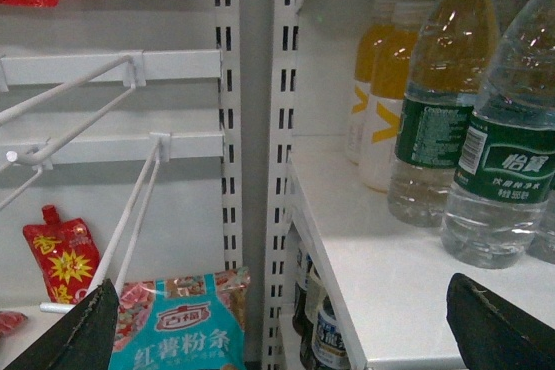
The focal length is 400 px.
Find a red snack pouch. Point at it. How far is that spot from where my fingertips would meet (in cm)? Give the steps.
Where the fingertips would meet: at (280, 301), depth ≈ 10.0 cm
Red snack pouch: at (62, 246), depth ≈ 56.1 cm
Forward = object depth − fingertip depth = 56.1 − 10.0 = 46.1 cm
Right of the fingertips ≈ -26.4 cm
Down from the fingertips ≈ 2.7 cm
Straight-line distance = √(forward² + right² + down²) = √(46.1² + (-26.4)² + 2.7²) = 53.2 cm
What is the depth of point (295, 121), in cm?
52.1
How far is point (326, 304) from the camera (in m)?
0.454
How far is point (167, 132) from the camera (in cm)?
48.8
